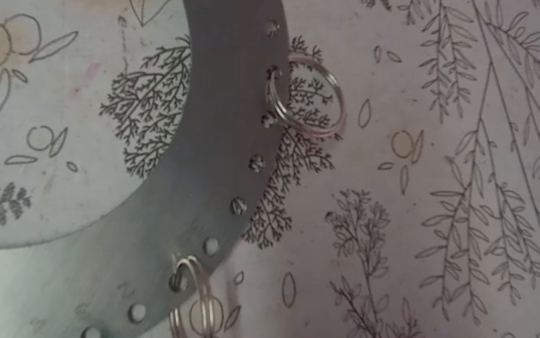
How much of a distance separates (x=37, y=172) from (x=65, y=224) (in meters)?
0.013

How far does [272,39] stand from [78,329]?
0.085 metres

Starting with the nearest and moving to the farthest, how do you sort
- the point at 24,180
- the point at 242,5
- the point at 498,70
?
the point at 24,180
the point at 242,5
the point at 498,70

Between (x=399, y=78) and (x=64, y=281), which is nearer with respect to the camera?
(x=64, y=281)

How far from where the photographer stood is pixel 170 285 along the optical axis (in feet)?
0.363

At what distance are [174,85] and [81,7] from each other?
0.030 meters

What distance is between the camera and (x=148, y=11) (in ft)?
0.379

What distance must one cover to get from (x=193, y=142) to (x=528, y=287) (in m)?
0.110

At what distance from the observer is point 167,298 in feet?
0.362

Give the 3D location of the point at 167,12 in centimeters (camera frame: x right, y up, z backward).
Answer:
(-2.8, 3.9, -11.7)

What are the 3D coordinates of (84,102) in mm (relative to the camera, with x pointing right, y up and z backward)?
(-47, 16, -108)

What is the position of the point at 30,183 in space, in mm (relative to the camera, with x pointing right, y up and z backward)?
(-57, -3, -102)

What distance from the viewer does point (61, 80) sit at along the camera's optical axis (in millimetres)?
106

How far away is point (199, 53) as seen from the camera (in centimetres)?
11.9

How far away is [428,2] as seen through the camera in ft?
0.489

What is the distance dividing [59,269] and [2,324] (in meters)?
0.016

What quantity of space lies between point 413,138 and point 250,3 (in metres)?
0.060

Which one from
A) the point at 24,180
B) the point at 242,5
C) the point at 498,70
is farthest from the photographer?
the point at 498,70

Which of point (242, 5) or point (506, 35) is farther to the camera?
point (506, 35)

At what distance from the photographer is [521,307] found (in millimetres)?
151

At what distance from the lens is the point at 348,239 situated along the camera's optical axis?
13.2cm

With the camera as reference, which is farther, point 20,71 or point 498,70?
point 498,70

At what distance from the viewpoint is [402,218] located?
13.9cm
